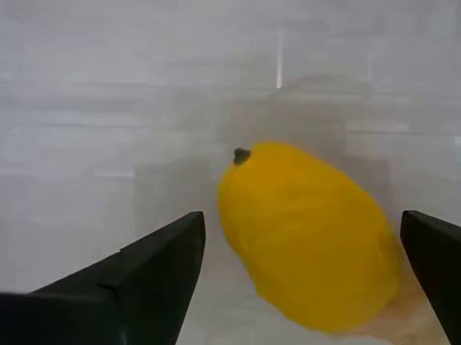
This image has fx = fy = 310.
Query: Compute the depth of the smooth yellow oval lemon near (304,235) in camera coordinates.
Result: around 0.09 meters
